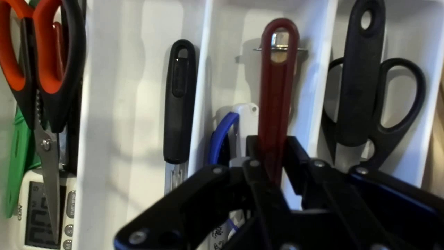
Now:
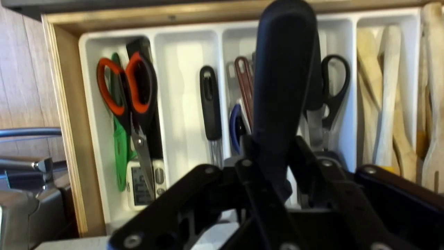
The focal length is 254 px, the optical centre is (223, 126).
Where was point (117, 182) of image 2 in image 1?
[4, 200]
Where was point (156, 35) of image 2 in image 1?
out of view
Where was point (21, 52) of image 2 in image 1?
hidden
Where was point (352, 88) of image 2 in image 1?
[424, 121]
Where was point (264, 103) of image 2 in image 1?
moved
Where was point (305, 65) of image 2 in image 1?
moved
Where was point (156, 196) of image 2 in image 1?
[63, 237]
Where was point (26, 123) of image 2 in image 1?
out of view
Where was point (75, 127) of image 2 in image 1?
out of view
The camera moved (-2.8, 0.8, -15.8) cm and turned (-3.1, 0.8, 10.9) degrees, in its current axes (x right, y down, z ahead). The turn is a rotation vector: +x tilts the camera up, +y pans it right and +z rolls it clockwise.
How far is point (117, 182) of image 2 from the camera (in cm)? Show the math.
In image 1: (4, 200)
Lens distortion: small
Corrected for the turn = (4, 200) rotated by (3.1, -0.8, -10.9) degrees = (19, 226)
Shift in x = 19 - 117 = -98 px
Pixels from centre = 19 - 223 = -204 px
Depth = (focal length * move right - pixels from centre * move ahead) / shift = (254 * (-2.8) - (-204) * (-15.8)) / (-98) = (-711.2 - 3223.2) / (-98) = -3934.4 / (-98) = 40.1 cm
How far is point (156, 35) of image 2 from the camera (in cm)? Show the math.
In image 1: out of view, so can't triangulate
Depth ≈ 34.5 cm
